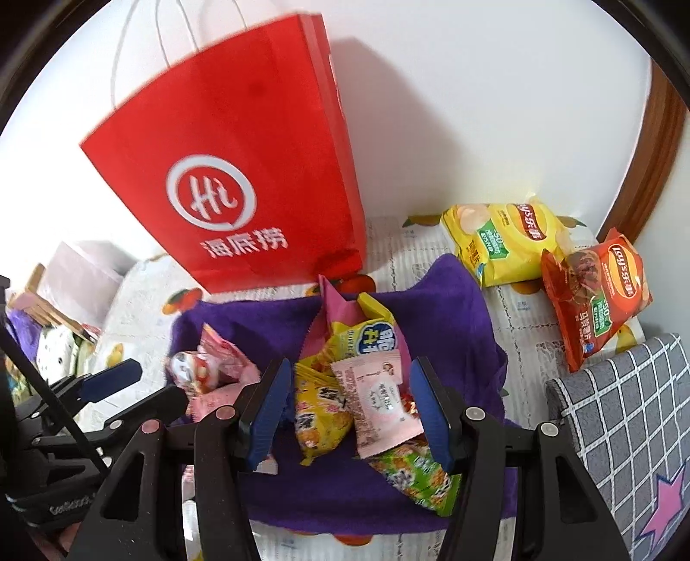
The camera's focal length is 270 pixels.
Prompt: How much is the distance from the pale pink packet at x=375, y=401 to the green packet at x=414, y=475?
Response: 6.1 cm

Prompt: Give an estimate of the distance between the point at x=296, y=272 and the point at x=512, y=326.
Response: 24.3 cm

Prompt: distance from the point at x=278, y=400 to the point at x=242, y=225?
Response: 17.9 cm

